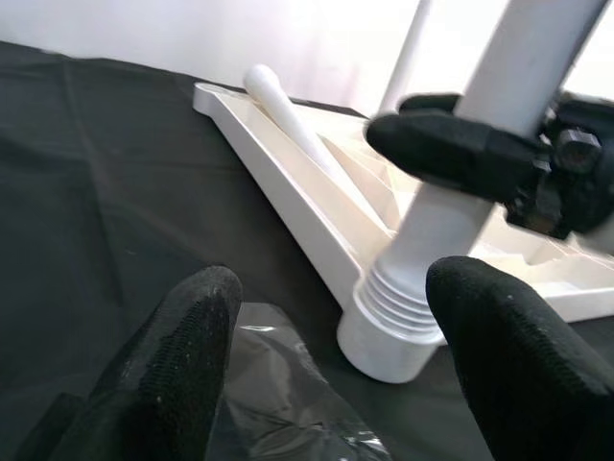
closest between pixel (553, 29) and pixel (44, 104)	pixel (553, 29)
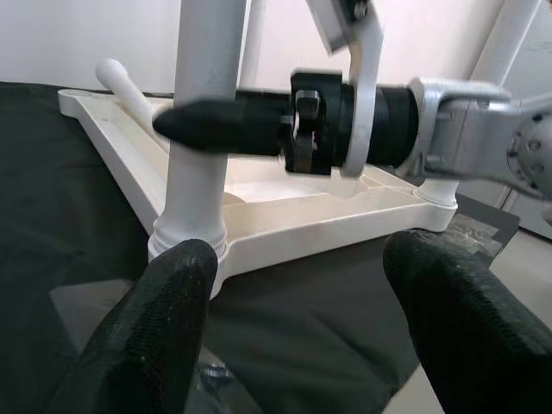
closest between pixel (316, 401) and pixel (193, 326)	pixel (193, 326)
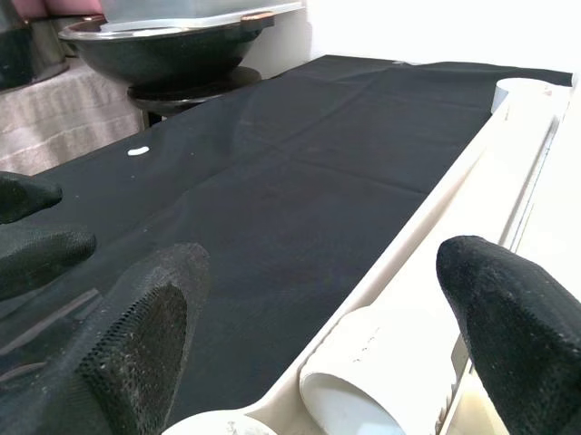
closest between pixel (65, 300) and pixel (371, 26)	pixel (65, 300)
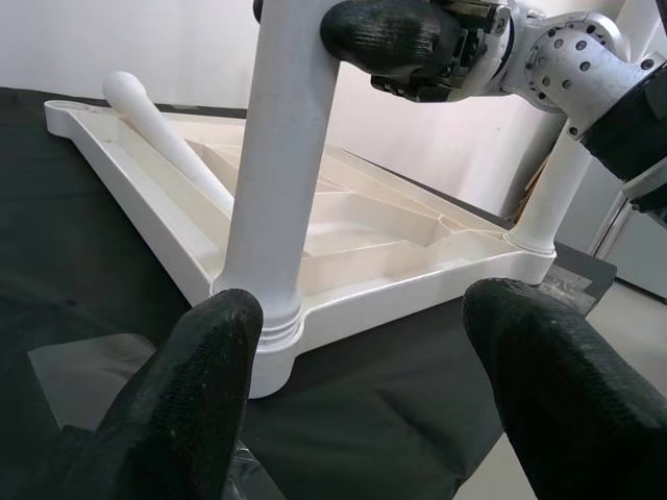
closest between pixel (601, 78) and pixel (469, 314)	pixel (469, 314)
